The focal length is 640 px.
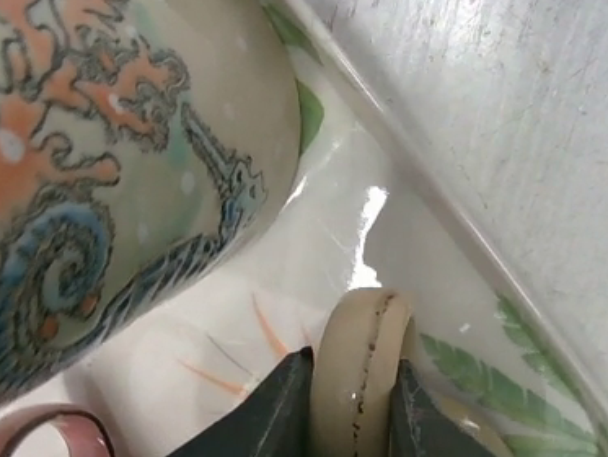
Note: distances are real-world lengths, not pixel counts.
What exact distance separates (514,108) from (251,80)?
0.065m

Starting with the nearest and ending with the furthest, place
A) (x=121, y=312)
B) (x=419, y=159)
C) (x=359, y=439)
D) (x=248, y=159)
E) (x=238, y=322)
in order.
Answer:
(x=359, y=439)
(x=121, y=312)
(x=248, y=159)
(x=419, y=159)
(x=238, y=322)

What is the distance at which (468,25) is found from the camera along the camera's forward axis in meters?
0.157

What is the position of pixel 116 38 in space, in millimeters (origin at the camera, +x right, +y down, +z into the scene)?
(-30, -30, 110)

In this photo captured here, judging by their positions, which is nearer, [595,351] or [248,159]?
[248,159]

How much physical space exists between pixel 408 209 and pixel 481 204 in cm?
2.0

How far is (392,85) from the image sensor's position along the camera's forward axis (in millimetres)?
167

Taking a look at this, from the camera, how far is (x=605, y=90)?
15.1 cm

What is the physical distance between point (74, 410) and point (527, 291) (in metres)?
0.150

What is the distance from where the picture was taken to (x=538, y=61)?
154 millimetres

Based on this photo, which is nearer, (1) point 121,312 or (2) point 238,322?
(1) point 121,312

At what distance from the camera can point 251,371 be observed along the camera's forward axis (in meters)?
0.205

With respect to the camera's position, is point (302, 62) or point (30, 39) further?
point (302, 62)

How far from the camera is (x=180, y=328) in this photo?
0.681 feet

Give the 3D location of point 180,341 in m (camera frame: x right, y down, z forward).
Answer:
(-0.040, 0.037, 0.209)

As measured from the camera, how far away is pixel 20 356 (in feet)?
0.298

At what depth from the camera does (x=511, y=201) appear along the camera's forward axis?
166mm

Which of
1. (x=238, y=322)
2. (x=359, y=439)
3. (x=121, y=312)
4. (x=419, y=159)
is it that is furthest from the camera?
(x=238, y=322)

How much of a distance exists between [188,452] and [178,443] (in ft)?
0.484

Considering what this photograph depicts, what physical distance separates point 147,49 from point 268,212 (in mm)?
62

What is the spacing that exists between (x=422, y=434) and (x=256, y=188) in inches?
3.09

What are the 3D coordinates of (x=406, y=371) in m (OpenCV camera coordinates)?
(0.020, 0.028, 0.125)

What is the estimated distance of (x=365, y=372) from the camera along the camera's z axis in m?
0.120
